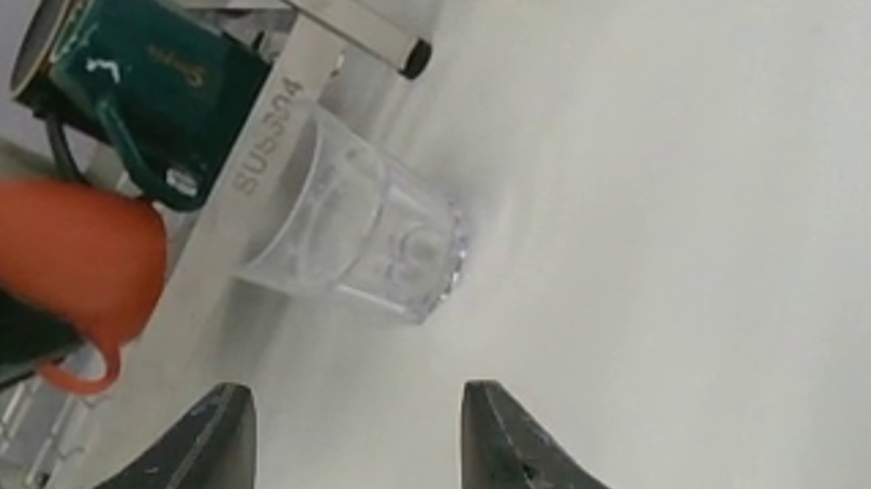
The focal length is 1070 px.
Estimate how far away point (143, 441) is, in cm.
55.7
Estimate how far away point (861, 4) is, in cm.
34.8
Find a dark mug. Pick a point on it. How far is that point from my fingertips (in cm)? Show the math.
Where the fingertips would meet: at (355, 403), depth ~ 14.9 cm
Dark mug: at (118, 64), depth ~ 56.2 cm
Ahead = object depth - fingertip depth = 56.2 - 14.9 = 41.3 cm
Right of the fingertips ~ -13.5 cm
Down from the fingertips ~ -12.2 cm
Straight-line distance = sqrt(ahead**2 + right**2 + down**2) = sqrt(41.3**2 + (-13.5)**2 + (-12.2)**2) = 45.1 cm
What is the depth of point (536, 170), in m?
0.462
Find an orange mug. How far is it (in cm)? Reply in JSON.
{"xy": [75, 249], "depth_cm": 56.9}
